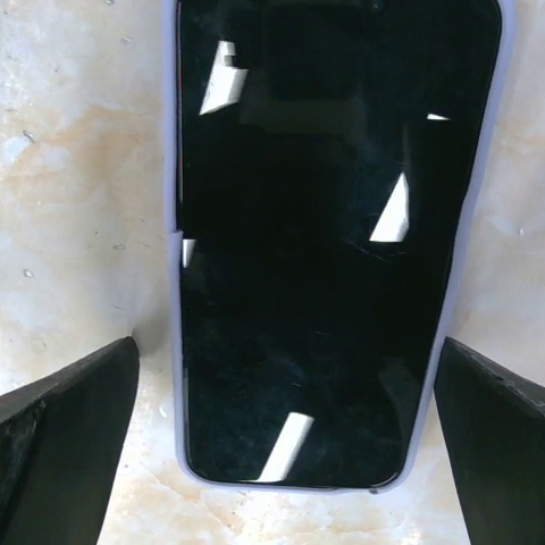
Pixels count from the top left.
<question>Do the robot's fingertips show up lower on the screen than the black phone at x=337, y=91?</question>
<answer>yes</answer>
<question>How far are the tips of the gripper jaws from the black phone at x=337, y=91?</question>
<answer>~74 millimeters</answer>
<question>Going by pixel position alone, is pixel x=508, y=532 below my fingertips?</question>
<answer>yes</answer>
